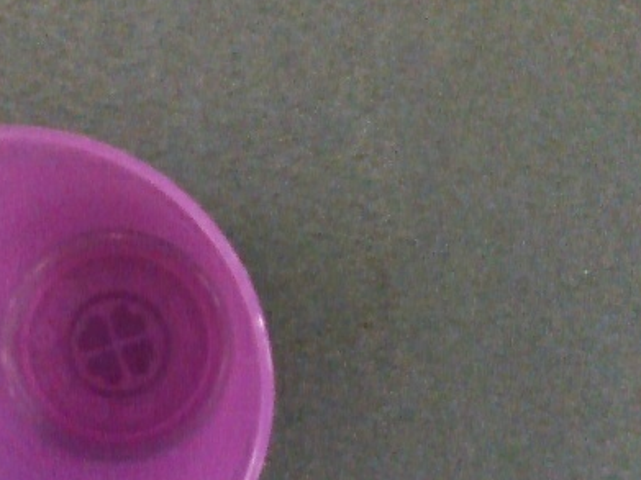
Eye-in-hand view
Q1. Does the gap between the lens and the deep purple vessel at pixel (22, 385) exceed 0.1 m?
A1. yes

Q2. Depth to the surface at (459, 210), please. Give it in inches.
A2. 9 in

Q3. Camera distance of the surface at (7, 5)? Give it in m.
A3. 0.23 m

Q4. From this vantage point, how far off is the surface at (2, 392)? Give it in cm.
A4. 21 cm

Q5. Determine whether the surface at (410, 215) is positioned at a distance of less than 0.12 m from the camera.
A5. no

